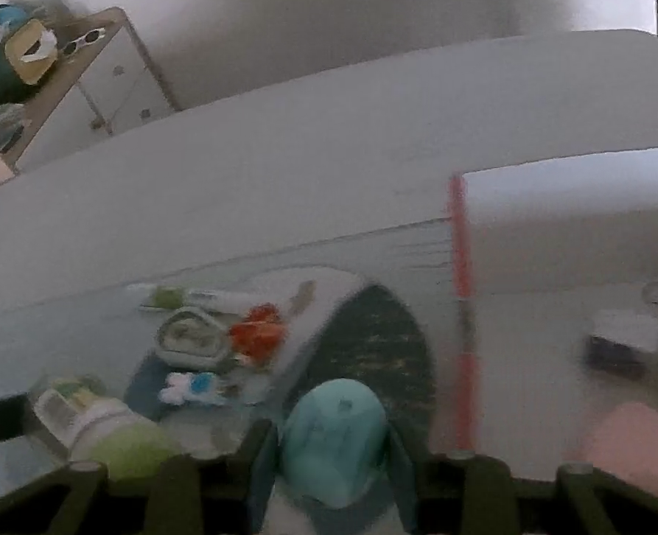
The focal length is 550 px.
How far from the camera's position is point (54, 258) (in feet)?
1.753

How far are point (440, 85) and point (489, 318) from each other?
31.1cm

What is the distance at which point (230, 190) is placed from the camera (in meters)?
0.517

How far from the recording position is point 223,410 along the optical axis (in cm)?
34.9

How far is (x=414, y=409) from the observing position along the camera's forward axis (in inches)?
12.31

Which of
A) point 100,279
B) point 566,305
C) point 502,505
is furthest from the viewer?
point 100,279

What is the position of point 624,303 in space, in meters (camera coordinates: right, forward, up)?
(0.193, 0.320, -0.021)

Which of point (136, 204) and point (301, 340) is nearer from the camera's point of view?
point (301, 340)

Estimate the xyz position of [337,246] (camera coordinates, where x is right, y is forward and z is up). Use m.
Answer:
(0.006, 0.425, 0.016)

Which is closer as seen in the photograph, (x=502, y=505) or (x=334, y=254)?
(x=502, y=505)

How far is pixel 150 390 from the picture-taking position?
0.378m

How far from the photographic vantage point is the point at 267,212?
479mm

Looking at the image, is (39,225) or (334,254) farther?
(39,225)

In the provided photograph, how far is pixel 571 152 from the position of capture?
433mm

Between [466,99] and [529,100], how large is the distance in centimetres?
6.4

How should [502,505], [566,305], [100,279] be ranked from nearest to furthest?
[502,505] → [566,305] → [100,279]

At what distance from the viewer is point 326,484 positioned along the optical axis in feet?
0.381

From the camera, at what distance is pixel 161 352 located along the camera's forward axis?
1.298ft

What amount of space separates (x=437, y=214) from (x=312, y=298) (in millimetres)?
119

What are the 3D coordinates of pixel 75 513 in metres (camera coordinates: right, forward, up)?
(-0.038, 0.070, -0.036)

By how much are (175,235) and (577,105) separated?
403 millimetres

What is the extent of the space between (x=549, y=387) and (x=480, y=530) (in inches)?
9.91

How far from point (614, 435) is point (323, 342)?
0.196m
